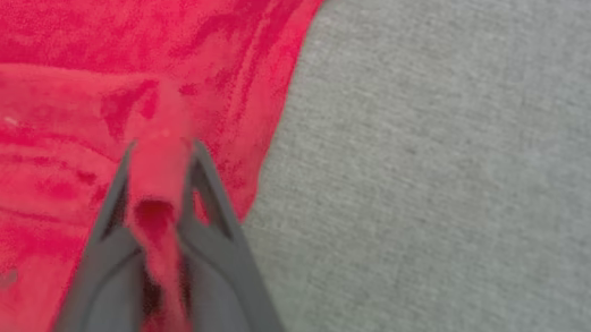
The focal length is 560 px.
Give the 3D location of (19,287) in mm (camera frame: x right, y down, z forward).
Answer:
(-77, 35, 148)

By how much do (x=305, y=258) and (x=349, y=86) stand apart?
5.8 centimetres

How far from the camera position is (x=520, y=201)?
0.637 feet

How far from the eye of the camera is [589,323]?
0.190 metres

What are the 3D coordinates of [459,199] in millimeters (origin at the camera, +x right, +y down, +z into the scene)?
(49, 10, 189)

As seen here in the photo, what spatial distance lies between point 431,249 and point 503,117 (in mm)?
52

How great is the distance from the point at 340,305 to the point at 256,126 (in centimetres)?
5.9

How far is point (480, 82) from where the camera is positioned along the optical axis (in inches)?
7.94

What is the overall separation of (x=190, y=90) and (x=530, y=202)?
111 millimetres

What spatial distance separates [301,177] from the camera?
0.587ft

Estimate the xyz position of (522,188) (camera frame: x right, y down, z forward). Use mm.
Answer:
(69, 6, 195)

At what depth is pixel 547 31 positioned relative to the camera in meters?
0.213

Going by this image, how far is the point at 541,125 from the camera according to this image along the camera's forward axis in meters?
0.203

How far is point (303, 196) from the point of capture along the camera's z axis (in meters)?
0.178

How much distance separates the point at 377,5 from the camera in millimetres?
200

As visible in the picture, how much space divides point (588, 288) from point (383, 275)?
0.062m

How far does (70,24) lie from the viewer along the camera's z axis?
170 millimetres
